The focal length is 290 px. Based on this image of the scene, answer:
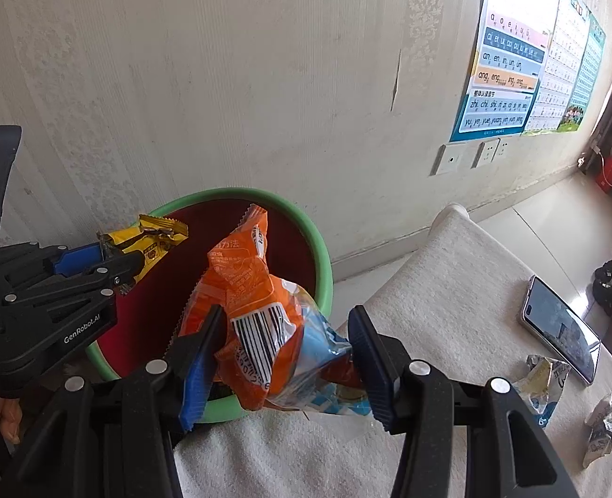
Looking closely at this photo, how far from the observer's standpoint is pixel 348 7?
10.84 inches

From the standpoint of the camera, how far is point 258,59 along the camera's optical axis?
0.974 feet

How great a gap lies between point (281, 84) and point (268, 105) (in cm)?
3.5

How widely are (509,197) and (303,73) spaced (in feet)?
3.41

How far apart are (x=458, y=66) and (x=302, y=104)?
0.33 m

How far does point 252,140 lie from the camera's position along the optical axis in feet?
1.27

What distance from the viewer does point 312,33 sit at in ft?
0.96

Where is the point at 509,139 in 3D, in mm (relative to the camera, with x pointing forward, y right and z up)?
(657, 616, 319)

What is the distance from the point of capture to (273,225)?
11.84 inches

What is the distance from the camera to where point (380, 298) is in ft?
0.88

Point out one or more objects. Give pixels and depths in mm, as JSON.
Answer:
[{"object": "worktop", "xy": [450, 282], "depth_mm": 280}, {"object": "orange bag", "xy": [249, 272], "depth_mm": 113}]

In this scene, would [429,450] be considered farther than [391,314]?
No

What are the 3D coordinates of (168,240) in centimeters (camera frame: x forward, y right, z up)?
(19.4, -10.1, 0.6)

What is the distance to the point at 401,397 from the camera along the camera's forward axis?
6.8 cm

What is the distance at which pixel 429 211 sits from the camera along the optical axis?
0.75 m

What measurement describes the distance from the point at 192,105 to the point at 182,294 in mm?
259

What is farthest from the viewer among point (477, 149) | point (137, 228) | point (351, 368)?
point (477, 149)
